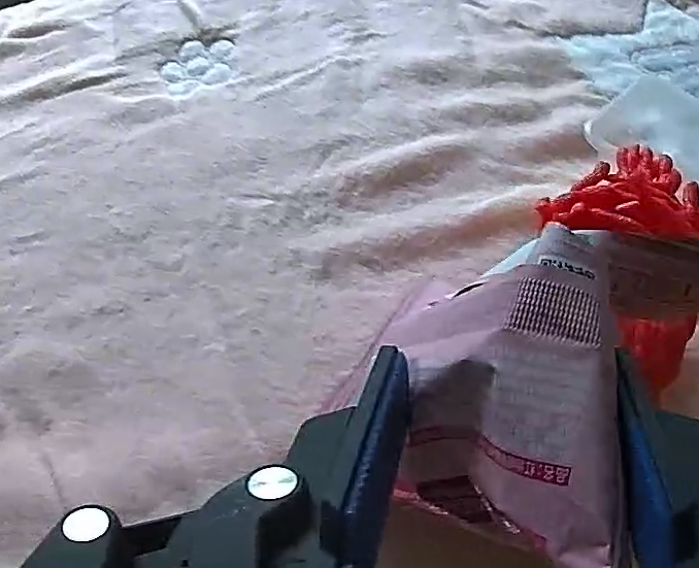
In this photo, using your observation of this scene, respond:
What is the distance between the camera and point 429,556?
164mm

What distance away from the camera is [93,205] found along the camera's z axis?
0.251 metres

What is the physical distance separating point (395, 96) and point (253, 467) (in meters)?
0.167

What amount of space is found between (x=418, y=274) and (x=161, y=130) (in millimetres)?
139

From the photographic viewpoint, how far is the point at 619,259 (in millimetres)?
140

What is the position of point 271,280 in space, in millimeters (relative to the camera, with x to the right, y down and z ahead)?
(-27, -1, 222)

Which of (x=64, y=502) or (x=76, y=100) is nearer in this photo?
(x=64, y=502)

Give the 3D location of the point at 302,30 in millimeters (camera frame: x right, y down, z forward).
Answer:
(-28, -127, 306)

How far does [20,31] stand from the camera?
0.342 metres

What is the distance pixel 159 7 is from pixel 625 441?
1.115ft

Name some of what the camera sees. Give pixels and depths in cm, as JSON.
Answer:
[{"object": "pink quilt", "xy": [88, 226], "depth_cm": 24.5}]

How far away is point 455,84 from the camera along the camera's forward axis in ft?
0.885

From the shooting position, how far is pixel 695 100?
0.839 ft

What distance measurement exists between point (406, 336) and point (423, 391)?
0.015m

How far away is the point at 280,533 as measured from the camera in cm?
7.9

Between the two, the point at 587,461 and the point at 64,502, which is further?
the point at 64,502

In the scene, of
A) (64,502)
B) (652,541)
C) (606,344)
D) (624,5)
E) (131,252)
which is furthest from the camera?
(624,5)

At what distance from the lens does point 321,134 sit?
0.259 meters
